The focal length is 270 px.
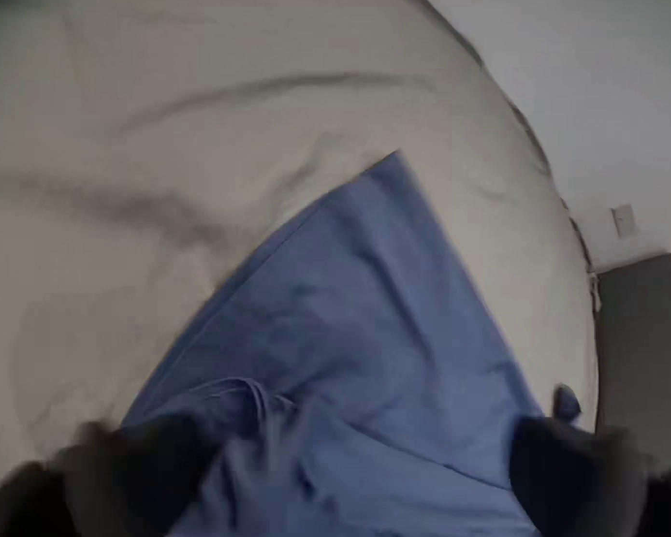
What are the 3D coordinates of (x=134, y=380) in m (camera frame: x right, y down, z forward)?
(-0.094, 0.049, 0.098)

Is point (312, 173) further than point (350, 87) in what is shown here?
No

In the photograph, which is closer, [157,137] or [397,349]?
[157,137]

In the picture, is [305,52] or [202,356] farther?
[305,52]

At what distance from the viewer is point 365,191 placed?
0.672 feet

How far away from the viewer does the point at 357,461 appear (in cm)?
14.3

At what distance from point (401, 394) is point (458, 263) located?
0.14m

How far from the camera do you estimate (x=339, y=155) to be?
7.84 inches

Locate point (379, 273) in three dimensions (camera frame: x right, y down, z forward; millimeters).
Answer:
(31, 3, 193)

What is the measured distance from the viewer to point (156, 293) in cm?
11.5

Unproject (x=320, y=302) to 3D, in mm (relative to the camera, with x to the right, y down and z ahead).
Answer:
(-9, 20, 160)

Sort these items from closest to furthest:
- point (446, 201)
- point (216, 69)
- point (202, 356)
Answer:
point (202, 356), point (216, 69), point (446, 201)

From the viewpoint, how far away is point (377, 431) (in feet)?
0.53

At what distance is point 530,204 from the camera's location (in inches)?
19.56

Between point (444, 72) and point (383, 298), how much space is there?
471mm

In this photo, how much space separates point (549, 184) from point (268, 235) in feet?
3.57

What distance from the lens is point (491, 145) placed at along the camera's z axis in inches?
16.88

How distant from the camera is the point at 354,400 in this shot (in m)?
0.16

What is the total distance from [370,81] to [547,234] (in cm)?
57.2

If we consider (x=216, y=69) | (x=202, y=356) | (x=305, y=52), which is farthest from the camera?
(x=305, y=52)

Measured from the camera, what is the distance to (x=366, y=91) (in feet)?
0.79

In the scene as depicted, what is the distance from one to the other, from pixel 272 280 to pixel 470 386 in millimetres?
212

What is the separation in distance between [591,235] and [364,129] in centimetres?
132.3
